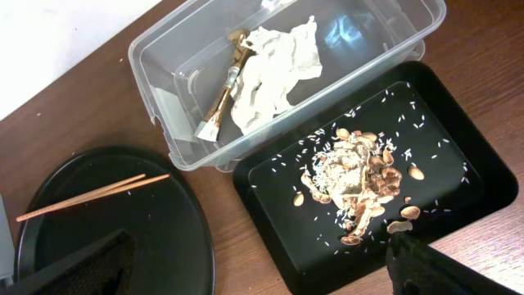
Can you confirm the shallow black rectangular tray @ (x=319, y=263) lies to the right of the end effector? Reply YES or NO.
YES

In the direction the gripper is pointing, how far off is the shallow black rectangular tray?
~17.8 cm

up or down in the picture so the gripper points at the shallow black rectangular tray
down

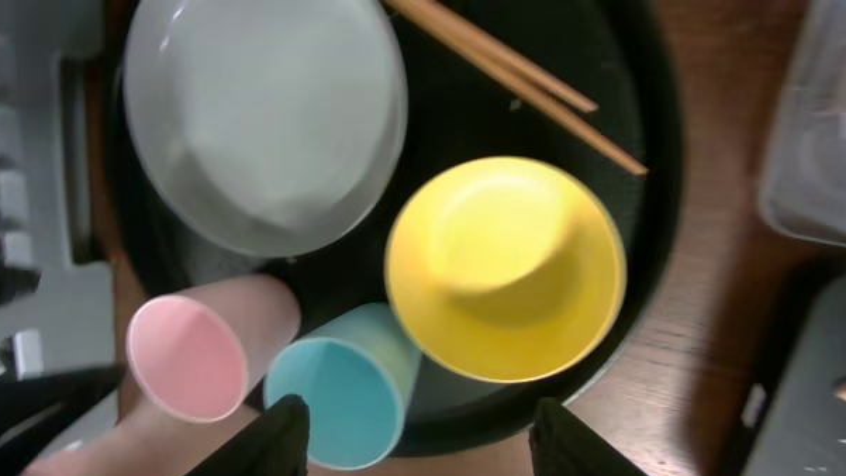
Can you confirm the pink cup lies to the right of the end effector? Reply YES or NO.
NO

In the direction the gripper is pointing, how far off is the pink cup?
~16.8 cm

